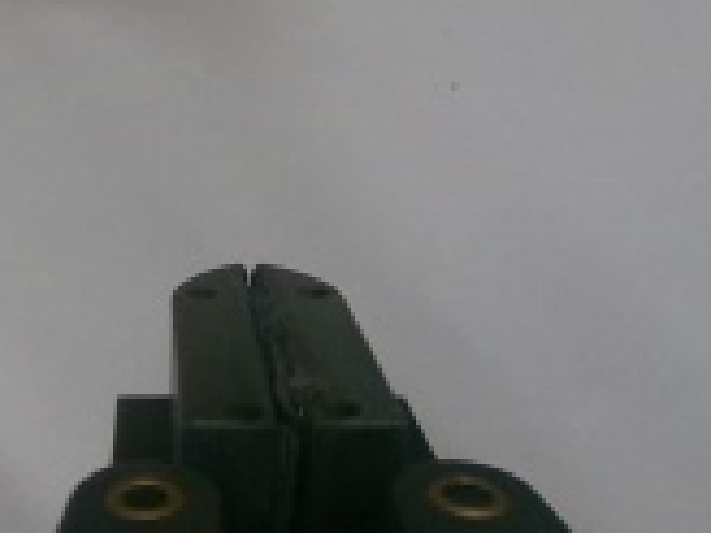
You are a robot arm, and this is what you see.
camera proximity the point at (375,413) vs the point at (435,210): the point at (375,413)
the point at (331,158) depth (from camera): 7.9 in
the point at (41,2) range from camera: 7.8 in
